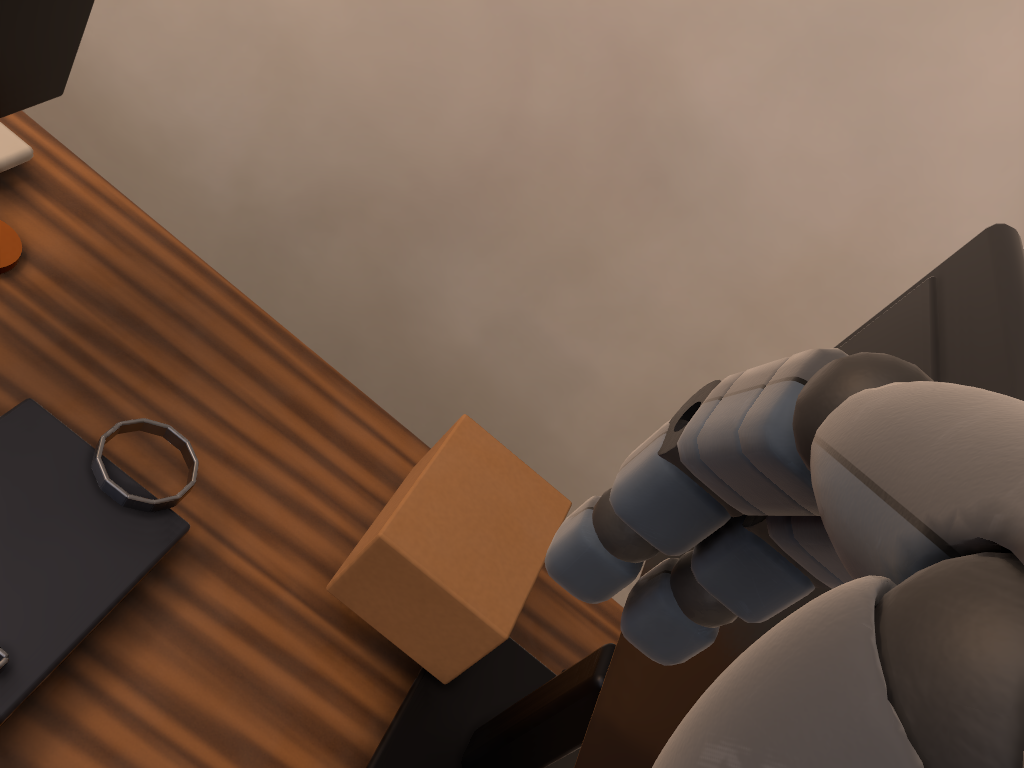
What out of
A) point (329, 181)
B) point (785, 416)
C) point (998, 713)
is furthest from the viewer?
point (329, 181)

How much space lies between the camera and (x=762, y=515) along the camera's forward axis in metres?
0.143

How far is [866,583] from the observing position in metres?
0.075

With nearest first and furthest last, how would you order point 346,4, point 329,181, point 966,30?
point 966,30 < point 346,4 < point 329,181

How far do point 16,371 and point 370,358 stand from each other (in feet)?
1.751

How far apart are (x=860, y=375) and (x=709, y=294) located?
909 millimetres

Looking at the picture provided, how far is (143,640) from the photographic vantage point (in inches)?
25.58

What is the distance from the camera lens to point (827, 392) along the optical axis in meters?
0.112

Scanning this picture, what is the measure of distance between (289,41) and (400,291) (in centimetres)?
30.7

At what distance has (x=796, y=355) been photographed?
0.129 metres

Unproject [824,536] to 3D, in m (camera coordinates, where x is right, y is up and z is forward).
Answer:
(0.045, -0.022, 0.134)

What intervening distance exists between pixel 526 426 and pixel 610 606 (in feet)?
1.022

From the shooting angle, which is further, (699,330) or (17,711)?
(699,330)

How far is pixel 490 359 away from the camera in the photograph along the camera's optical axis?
1145mm

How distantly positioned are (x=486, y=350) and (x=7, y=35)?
618mm

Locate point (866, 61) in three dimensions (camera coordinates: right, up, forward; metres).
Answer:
(0.315, 0.287, 0.831)

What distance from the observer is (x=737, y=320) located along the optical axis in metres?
1.004

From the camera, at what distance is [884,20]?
80.9cm

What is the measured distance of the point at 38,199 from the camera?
82.5 cm

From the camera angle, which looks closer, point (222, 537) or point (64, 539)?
point (64, 539)

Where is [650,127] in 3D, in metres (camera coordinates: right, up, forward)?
(0.138, 0.255, 0.928)

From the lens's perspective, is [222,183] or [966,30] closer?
[966,30]

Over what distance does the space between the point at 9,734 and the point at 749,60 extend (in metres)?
0.792
